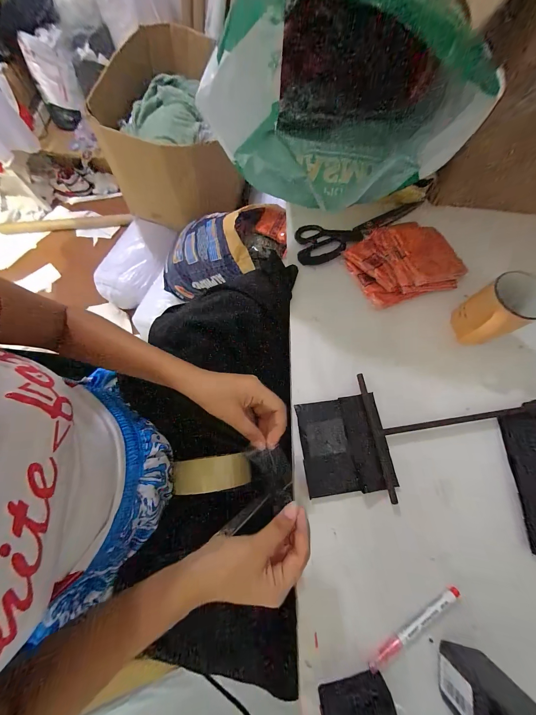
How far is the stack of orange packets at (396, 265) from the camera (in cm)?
45.9
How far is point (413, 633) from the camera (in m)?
0.306
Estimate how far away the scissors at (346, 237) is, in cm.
48.6
